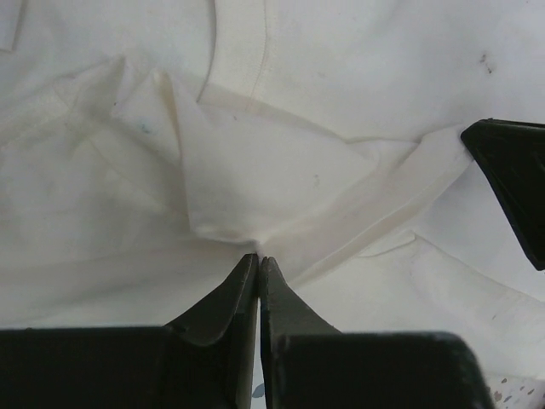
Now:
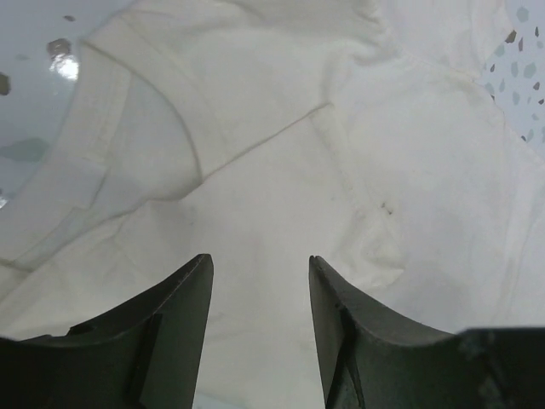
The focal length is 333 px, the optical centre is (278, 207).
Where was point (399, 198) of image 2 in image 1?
[504, 47]
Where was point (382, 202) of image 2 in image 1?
[481, 55]
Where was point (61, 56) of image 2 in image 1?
out of view
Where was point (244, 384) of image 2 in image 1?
hidden
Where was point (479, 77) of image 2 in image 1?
out of view
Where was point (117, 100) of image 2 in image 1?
out of view
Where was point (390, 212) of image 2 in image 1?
[490, 70]
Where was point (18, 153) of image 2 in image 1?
out of view
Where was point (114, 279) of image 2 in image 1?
[95, 180]
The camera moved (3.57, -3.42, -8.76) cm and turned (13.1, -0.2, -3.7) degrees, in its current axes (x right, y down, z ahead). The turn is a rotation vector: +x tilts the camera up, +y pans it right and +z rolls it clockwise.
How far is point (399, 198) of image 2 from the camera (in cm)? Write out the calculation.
Match in image 1: (504, 47)
Lens distortion: small
Without the rotation = (504, 47) rotated by (-13.1, 0.2, 3.7) degrees = (496, 146)
Shift in x = 496 - 399 = 97 px
Pixels from centre = 496 - 278 = 218 px
Depth = (focal length * move right - pixels from centre * move ahead) / shift = (333 * 3.57 - 218 * (-8.76)) / 97 = (1188.81 - (-1909.68)) / 97 = 3098.49 / 97 = 31.9 cm
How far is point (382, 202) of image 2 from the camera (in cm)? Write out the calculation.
Match in image 1: (481, 55)
Lens distortion: small
Without the rotation = (481, 55) rotated by (-13.1, 0.2, 3.7) degrees = (475, 152)
Shift in x = 475 - 382 = 93 px
Pixels from centre = 475 - 278 = 197 px
Depth = (focal length * move right - pixels from centre * move ahead) / shift = (333 * 3.57 - 197 * (-8.76)) / 93 = (1188.81 - (-1725.72)) / 93 = 2914.53 / 93 = 31.3 cm
